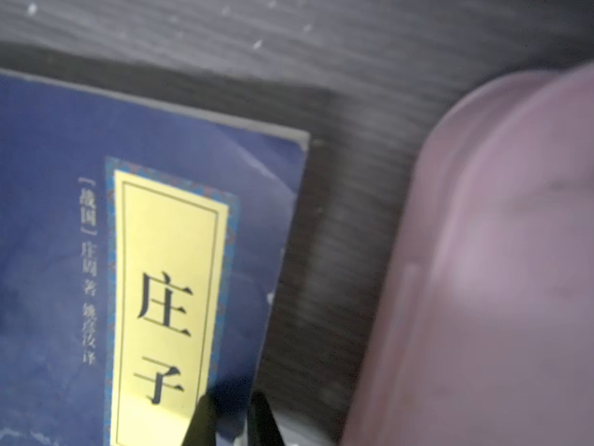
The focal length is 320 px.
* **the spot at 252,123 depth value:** 7.4 centimeters.
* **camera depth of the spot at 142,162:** 6.9 centimeters.
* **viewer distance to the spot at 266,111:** 7.3 centimeters.
